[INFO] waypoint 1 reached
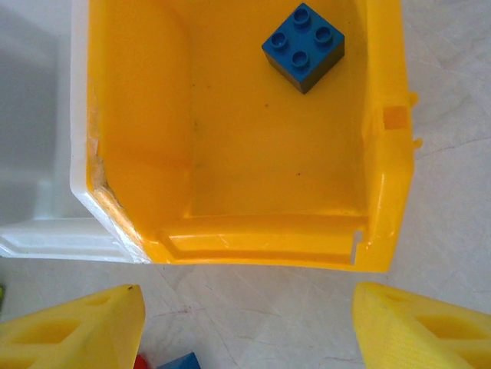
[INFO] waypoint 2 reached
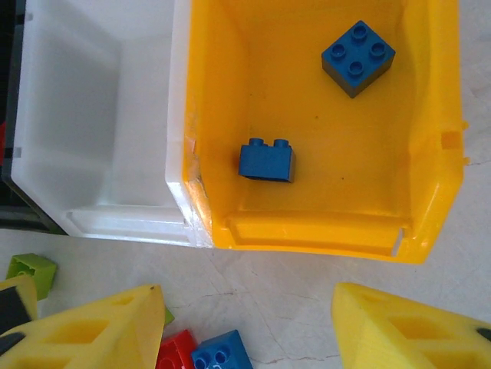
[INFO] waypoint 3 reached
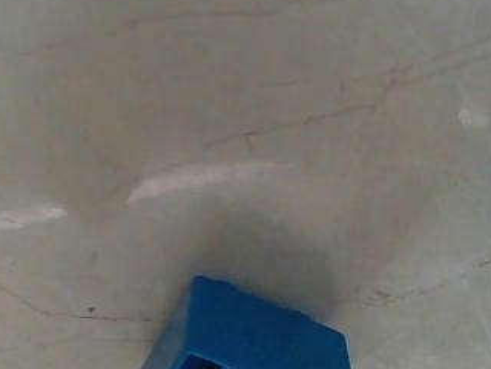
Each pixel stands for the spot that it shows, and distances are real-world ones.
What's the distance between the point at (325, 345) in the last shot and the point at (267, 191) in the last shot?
3.0 centimetres

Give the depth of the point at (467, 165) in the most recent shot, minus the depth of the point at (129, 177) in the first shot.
-3.1 centimetres

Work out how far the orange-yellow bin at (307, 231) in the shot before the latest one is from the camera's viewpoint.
16.7 centimetres

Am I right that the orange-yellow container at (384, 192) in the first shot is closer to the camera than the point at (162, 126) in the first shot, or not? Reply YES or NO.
YES

